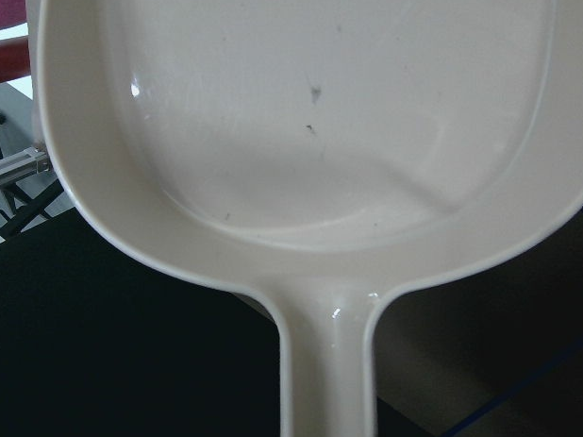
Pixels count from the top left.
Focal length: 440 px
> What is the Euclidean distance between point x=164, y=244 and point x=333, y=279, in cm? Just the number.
7
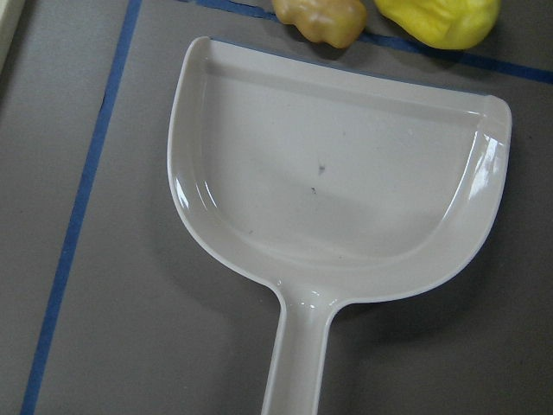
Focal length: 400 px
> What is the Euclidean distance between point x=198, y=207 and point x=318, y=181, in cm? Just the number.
9
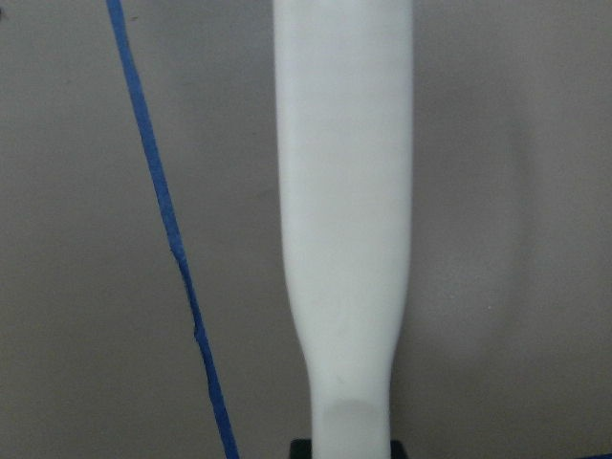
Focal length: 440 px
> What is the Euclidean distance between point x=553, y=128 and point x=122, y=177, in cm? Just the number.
29
